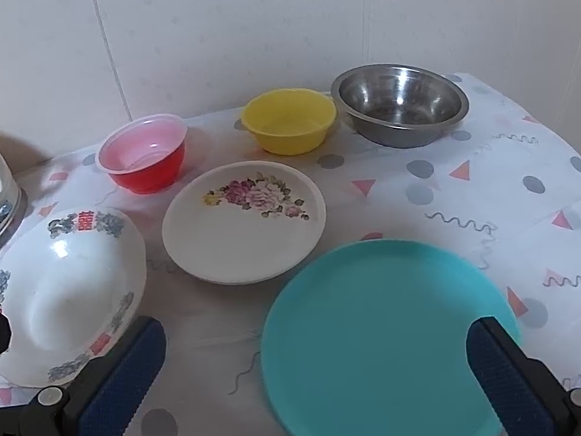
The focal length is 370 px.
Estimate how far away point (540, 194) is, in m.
0.367
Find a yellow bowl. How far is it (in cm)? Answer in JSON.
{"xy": [289, 121], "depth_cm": 48.0}
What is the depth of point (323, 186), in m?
0.391
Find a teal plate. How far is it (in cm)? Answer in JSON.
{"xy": [386, 361], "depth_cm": 25.5}
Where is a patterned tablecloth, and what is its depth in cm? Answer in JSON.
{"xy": [532, 212], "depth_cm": 35.1}
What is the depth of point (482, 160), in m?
0.410
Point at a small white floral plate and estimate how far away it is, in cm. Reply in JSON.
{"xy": [244, 229], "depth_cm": 35.4}
